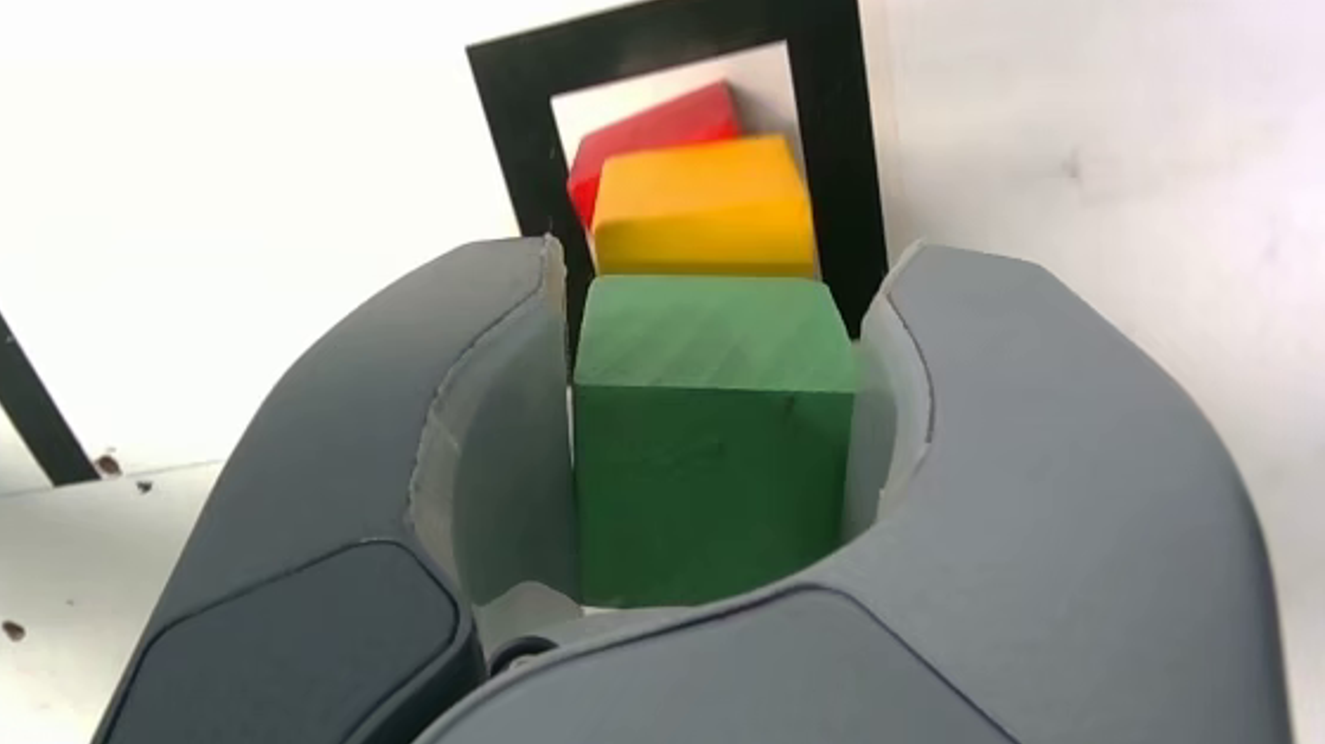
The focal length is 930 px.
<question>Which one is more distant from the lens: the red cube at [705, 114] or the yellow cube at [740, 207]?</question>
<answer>the red cube</answer>
